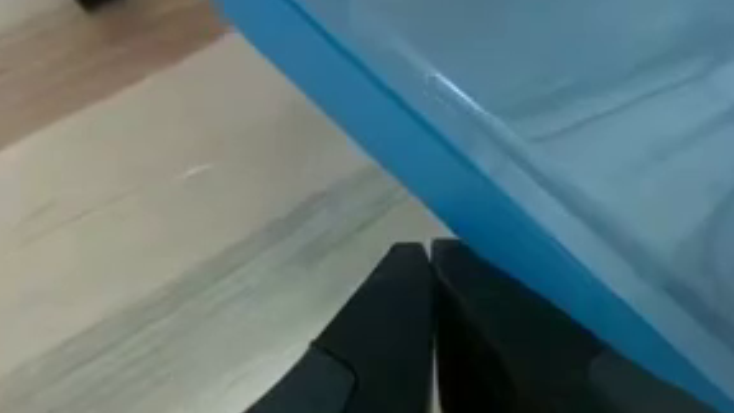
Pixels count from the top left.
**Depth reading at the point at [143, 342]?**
5.7 inches.

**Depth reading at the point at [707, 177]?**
6.0 inches.

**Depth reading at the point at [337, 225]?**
6.1 inches.

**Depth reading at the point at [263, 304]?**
5.9 inches.

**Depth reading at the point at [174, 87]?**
6.8 inches.

